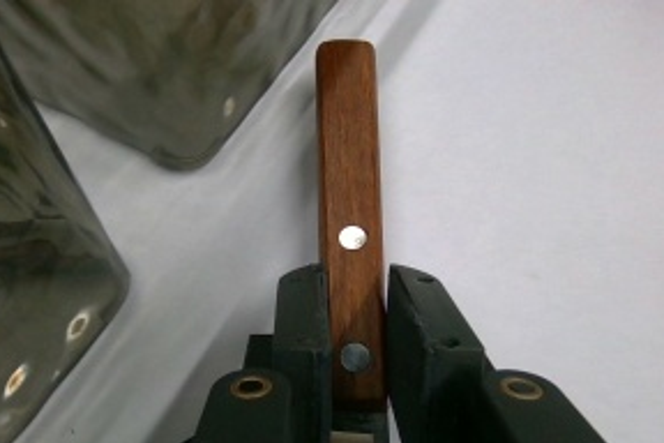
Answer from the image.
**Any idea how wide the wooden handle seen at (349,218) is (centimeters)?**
1.2 centimeters

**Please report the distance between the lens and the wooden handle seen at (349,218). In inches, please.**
4.1 inches

